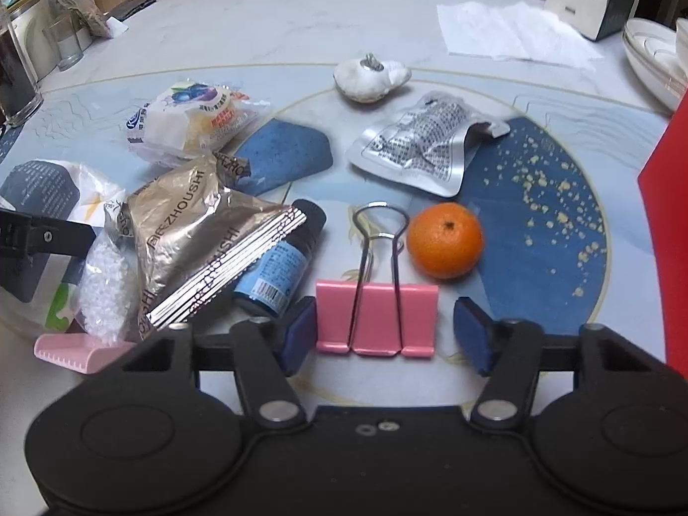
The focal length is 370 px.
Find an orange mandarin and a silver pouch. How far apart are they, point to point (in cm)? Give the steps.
Orange mandarin: pixel (445, 240), depth ≈ 16.5 cm
Silver pouch: pixel (423, 146), depth ≈ 22.5 cm
Difference across the image ≈ 5.4 cm
Depth difference = 22.5 − 16.5 = 6.0 cm
Straight-line distance = √(difference across the image² + depth difference²) = √(5.4² + 6.0²) = 8.1 cm
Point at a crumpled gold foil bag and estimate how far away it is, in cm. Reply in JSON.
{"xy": [199, 236], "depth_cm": 15.2}
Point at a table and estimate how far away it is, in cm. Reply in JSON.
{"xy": [299, 28], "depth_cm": 36.8}
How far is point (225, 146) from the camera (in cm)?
24.3
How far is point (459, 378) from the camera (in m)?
0.15
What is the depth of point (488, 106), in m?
0.28
